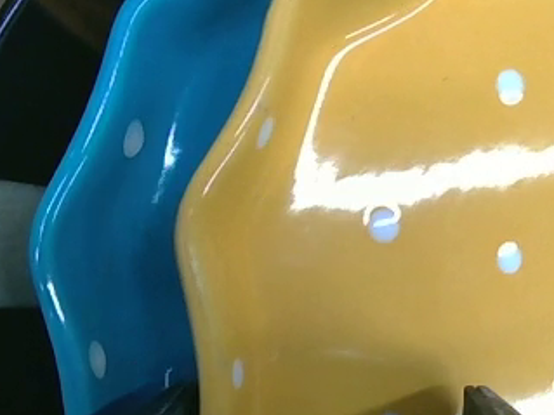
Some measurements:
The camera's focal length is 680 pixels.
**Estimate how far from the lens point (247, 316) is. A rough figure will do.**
~5 inches

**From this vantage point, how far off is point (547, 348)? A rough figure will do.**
~6 inches

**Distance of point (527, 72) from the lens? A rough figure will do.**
~6 inches

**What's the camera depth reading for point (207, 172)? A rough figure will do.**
~5 inches

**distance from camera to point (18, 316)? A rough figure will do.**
~6 inches

